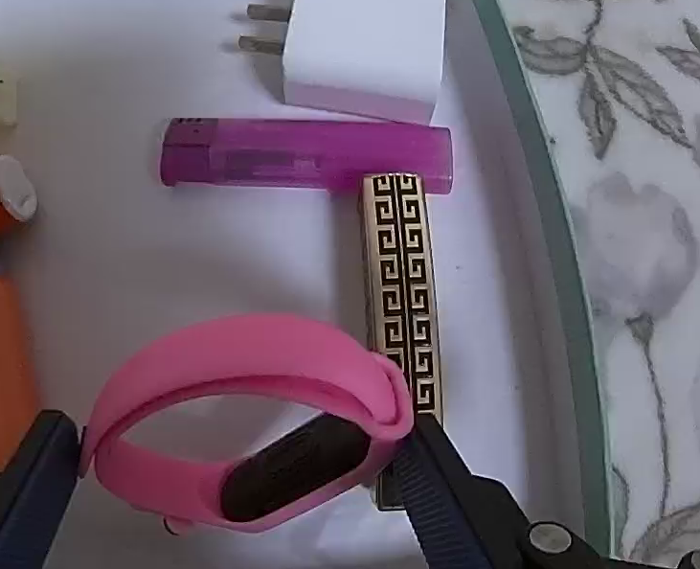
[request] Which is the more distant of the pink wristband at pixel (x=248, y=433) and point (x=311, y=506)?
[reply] the pink wristband at pixel (x=248, y=433)
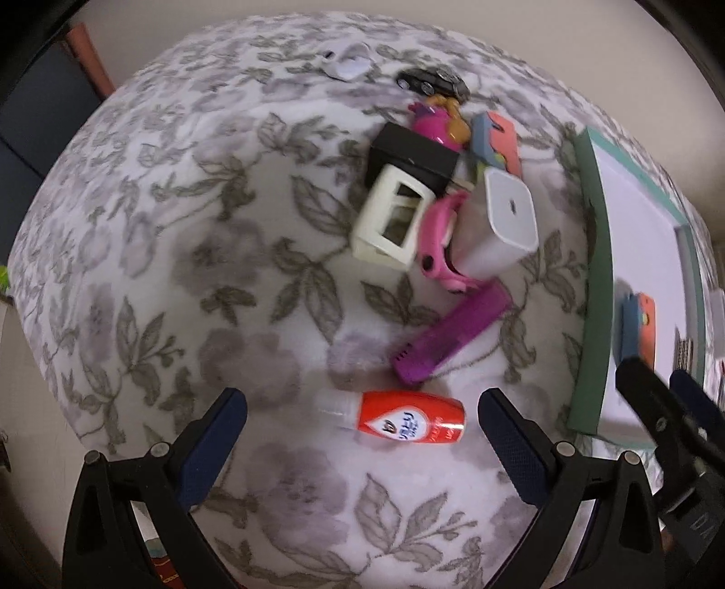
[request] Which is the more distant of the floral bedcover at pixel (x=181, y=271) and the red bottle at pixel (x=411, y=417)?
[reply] the floral bedcover
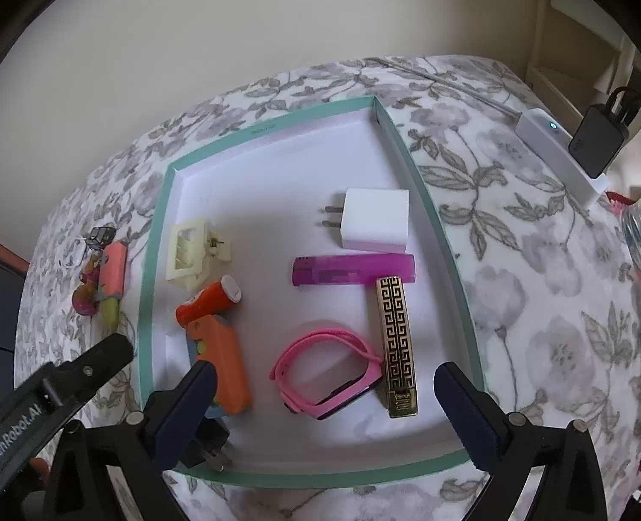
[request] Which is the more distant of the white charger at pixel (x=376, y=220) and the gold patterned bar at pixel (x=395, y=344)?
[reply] the white charger
